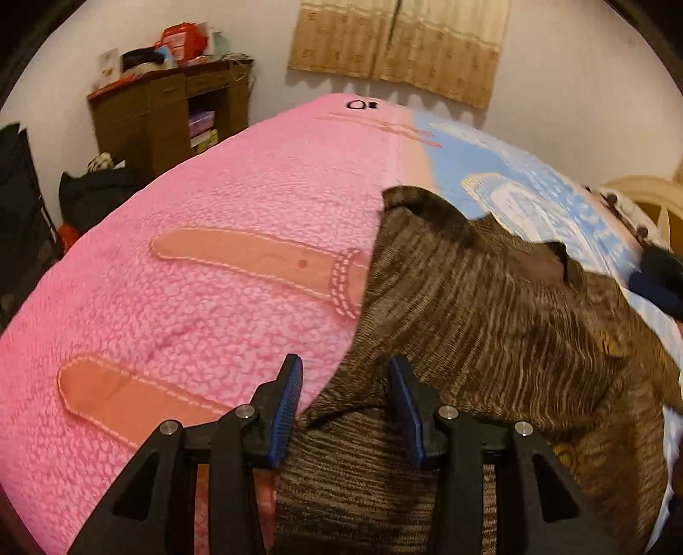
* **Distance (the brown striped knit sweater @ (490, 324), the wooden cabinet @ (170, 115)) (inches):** 60.1
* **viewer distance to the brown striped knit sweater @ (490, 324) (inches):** 5.8
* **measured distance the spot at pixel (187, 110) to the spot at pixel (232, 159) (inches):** 51.0
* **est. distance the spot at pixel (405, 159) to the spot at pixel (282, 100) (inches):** 74.6
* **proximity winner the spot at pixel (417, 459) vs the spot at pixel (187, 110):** spot at pixel (417, 459)
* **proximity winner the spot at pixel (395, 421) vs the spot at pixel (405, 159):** spot at pixel (395, 421)
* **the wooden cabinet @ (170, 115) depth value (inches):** 34.7
